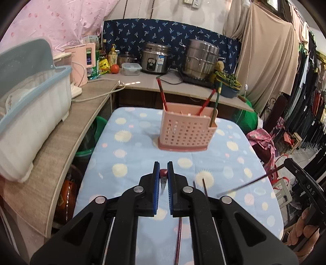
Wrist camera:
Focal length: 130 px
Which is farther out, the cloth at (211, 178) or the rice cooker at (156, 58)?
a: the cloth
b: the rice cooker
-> b
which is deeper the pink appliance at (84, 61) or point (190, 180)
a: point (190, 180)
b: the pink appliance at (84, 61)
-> b
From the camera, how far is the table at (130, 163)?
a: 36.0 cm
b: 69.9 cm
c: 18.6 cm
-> a
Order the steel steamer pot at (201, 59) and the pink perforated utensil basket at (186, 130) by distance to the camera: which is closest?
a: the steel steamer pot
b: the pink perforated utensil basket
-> b
